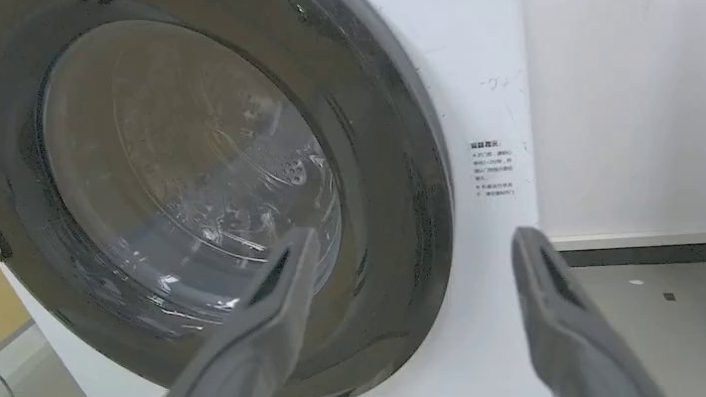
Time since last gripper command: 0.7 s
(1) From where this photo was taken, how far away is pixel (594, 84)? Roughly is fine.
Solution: 32 inches
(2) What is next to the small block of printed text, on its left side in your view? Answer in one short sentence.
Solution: The round door of the washing machine is to the left of the printed text.
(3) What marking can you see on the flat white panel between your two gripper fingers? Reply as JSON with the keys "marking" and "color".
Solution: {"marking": "several lines of small printed text", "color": "dark"}
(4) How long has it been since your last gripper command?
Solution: 0.7 s
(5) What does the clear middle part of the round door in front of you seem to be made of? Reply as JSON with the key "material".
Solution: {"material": "glass or clear plastic"}
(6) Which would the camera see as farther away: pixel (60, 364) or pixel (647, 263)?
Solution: pixel (60, 364)
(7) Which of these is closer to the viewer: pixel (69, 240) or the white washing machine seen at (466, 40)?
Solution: the white washing machine seen at (466, 40)
